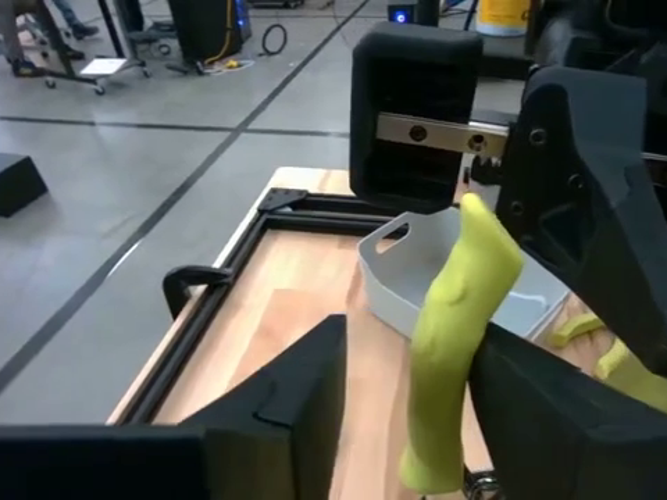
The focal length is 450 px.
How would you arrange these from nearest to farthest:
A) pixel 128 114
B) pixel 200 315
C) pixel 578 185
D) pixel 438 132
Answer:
pixel 578 185
pixel 438 132
pixel 200 315
pixel 128 114

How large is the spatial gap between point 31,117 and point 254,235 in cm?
358.0

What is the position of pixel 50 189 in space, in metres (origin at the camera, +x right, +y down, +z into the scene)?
(-1.541, -0.329, 2.554)

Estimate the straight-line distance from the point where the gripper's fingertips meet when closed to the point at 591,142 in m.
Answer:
0.070

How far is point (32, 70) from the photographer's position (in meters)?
3.852

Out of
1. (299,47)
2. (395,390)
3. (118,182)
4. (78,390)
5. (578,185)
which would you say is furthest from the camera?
(299,47)

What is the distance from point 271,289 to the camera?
547 mm

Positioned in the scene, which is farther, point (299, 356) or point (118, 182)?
point (118, 182)

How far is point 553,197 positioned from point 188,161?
2791 millimetres

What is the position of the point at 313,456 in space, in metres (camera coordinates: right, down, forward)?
(-0.003, 0.033, 0.072)

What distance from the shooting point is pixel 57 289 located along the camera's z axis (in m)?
1.905

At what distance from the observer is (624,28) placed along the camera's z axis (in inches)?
5.35

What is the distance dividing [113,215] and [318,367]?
2500 millimetres

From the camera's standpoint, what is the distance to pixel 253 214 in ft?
2.127

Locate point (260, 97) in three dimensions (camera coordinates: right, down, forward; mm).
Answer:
(-546, -1149, 3453)

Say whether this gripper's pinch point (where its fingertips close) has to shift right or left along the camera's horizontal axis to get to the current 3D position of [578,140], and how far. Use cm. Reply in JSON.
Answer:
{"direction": "right", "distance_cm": 4.7}

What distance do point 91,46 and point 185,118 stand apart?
173.9 cm

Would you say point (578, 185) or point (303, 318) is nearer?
point (578, 185)

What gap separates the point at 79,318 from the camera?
1.761 metres

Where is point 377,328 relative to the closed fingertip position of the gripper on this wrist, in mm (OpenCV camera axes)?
(31, 65, 378)

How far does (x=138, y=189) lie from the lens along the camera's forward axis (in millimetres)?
2503

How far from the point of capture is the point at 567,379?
0.069 metres

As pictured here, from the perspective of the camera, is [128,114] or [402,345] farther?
[128,114]

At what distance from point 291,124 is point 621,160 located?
304.8cm

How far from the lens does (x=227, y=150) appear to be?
110.58 inches

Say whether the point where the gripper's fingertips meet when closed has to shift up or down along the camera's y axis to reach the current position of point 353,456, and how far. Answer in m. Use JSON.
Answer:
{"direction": "down", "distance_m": 0.153}

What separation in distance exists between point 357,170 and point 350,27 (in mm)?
5134
